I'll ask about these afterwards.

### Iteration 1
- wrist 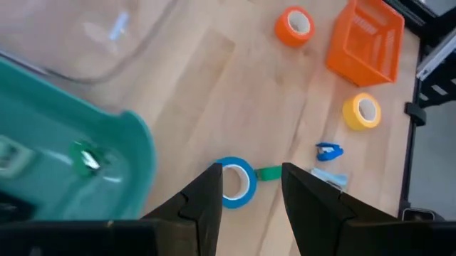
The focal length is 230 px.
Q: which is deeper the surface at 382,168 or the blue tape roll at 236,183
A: The surface at 382,168
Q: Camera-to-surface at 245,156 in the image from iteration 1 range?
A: Approximately 31.4 cm

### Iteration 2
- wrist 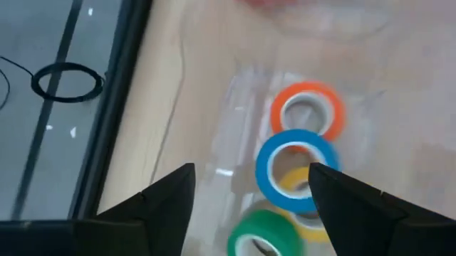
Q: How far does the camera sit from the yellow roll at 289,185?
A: Approximately 17.9 cm
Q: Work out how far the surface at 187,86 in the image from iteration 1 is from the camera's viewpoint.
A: Approximately 30.9 cm
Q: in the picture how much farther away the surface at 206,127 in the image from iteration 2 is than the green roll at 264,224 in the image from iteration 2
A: Approximately 6.2 cm
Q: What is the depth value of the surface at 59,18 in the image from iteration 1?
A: Approximately 27.3 cm
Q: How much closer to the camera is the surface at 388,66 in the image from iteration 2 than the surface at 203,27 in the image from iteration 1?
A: 12.7 cm
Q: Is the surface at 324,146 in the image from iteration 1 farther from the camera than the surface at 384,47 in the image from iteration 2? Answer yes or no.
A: Yes
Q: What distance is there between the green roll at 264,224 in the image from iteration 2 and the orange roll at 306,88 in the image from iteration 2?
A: Approximately 12.1 cm
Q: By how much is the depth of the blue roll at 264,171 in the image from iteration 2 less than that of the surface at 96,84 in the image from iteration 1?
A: 9.6 cm
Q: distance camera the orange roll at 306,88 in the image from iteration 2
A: Approximately 20.5 cm
